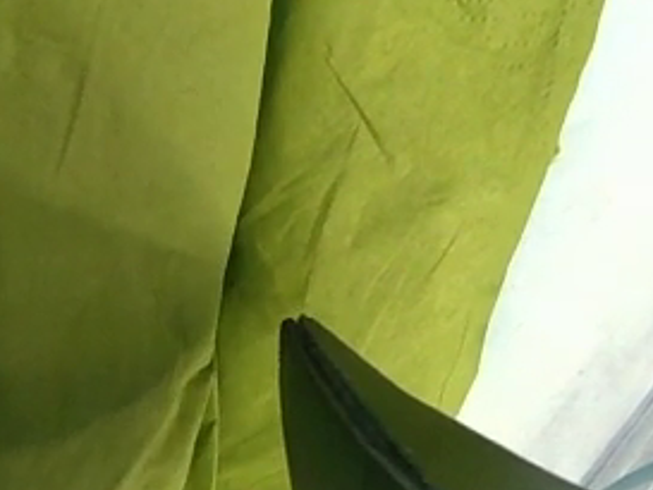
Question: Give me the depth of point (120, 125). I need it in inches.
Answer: It's 4.6 in away.

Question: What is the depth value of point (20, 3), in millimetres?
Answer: Approximately 101 mm.

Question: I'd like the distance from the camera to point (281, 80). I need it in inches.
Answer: 5.6 in from the camera.

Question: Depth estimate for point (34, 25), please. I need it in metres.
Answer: The camera is 0.103 m from point (34, 25).

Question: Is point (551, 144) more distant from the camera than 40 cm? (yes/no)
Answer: No

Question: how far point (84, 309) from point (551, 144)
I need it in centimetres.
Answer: They're about 8.5 cm apart.

